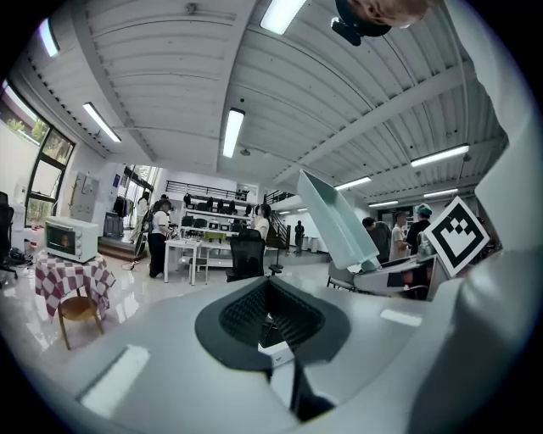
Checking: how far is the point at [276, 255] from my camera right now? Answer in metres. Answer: About 4.235 metres.
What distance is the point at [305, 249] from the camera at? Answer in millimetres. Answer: I'd say 5332 millimetres.
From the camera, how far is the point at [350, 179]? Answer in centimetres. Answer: Depth: 357.7 centimetres.
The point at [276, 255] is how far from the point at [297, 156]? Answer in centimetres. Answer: Estimated: 313.2 centimetres.
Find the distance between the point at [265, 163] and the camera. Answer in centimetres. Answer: 329.1 centimetres, roughly.
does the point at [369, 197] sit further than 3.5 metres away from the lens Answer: Yes.
